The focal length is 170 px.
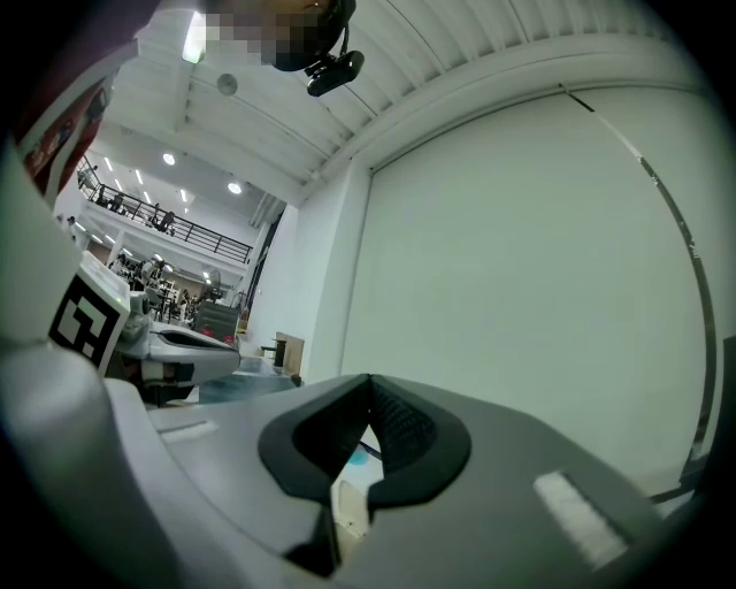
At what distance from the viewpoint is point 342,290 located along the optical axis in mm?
1113

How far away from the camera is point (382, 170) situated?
4.560 feet

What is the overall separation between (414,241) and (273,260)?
2260mm

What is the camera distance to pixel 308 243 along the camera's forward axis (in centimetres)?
144.4

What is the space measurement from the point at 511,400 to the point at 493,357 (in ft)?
0.534

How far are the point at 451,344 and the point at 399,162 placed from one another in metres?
1.402

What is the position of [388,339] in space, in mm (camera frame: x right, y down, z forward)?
(88, 257, 843)

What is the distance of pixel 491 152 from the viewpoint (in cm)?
69.9

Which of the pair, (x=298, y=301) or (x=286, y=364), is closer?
(x=286, y=364)

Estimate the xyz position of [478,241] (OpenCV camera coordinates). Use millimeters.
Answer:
(465, -203, 664)

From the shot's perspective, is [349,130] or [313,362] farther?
[349,130]

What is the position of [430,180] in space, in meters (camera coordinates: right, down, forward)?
(0.376, -0.678, 0.957)

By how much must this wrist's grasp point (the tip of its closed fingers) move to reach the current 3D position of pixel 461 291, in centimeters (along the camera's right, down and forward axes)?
(38.0, -3.9, 55.8)

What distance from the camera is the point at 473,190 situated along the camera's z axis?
0.737m

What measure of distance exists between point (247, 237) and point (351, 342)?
290.53 inches

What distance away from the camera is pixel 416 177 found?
1.050 metres

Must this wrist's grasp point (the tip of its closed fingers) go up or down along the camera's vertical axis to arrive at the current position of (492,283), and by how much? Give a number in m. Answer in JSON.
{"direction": "up", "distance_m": 0.071}

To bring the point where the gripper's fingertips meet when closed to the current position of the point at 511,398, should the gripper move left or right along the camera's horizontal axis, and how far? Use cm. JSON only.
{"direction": "right", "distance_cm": 47.2}

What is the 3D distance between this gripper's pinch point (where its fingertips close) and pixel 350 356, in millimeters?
954

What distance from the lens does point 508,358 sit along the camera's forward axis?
18.69 inches

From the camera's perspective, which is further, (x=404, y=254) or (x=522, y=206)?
(x=404, y=254)

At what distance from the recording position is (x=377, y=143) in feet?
4.147

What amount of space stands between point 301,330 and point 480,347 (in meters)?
0.971

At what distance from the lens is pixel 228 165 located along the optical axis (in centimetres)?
142.3

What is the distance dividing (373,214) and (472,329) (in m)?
1.044

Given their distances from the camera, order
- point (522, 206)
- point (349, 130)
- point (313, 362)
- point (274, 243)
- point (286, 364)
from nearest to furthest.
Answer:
point (522, 206), point (313, 362), point (286, 364), point (349, 130), point (274, 243)

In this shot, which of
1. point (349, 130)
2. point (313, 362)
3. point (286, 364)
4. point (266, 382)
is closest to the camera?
point (266, 382)
